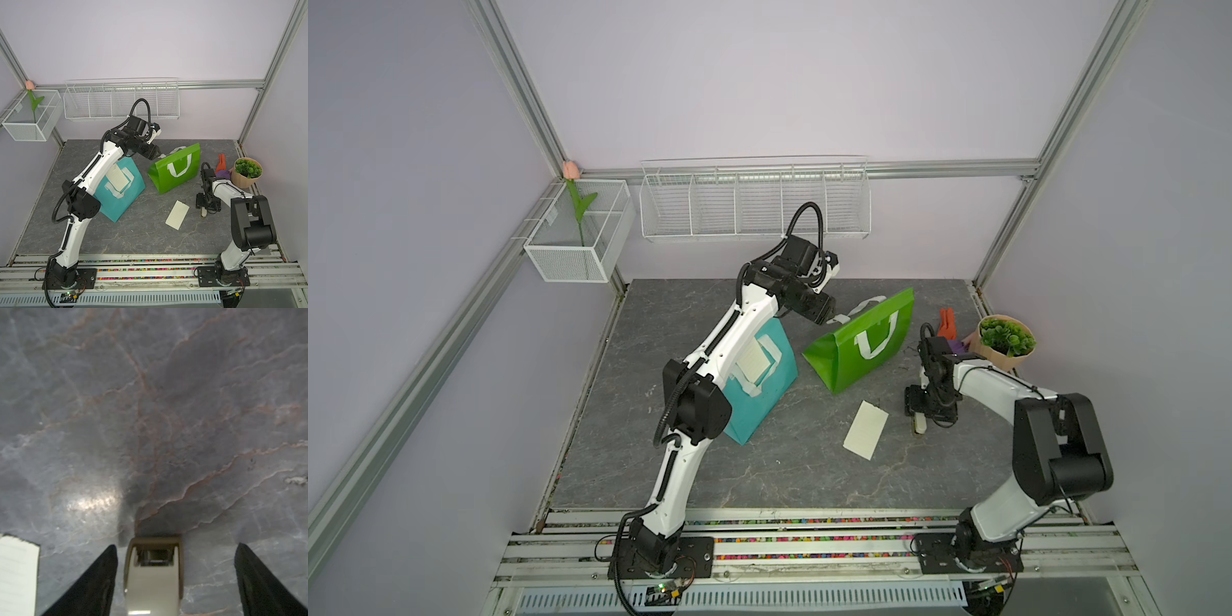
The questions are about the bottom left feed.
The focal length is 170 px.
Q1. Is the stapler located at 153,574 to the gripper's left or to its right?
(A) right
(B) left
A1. B

